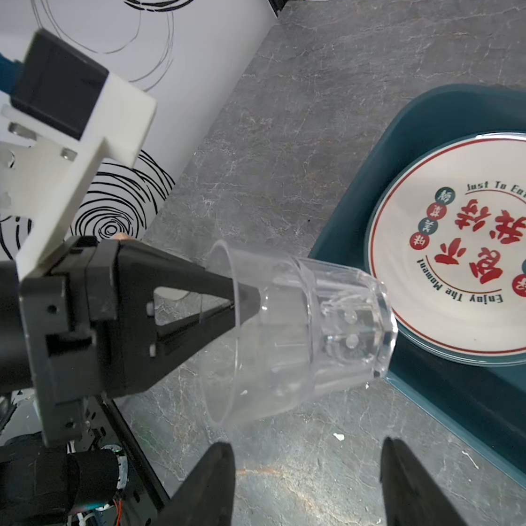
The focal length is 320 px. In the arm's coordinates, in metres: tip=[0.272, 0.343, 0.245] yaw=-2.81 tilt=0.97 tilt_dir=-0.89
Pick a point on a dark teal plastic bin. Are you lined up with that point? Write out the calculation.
Dark teal plastic bin: pixel (523, 413)
Going straight down, the gripper lands at: (416, 433)
Offset right in the image ≈ 0.086 m
Offset up in the image ≈ 0.014 m
Image right, in the arm's axes = (cos(yaw), sin(yaw)) = (cos(-2.81), sin(-2.81)) = (-0.946, -0.326)
Image up, in the arm's axes = (-sin(yaw), cos(yaw)) = (0.326, -0.946)
Move = offset right × image right + offset up × image up = 0.086 × (-0.946, -0.326) + 0.014 × (0.326, -0.946) = (-0.077, -0.041) m
Goal = tip + move = (0.272, 0.343) + (-0.077, -0.041) = (0.195, 0.302) m
Distance to move = √((-0.077)² + (-0.041)²) = 0.087 m
Lined up (within 0.02 m)? 0.087 ≥ 0.02, so no
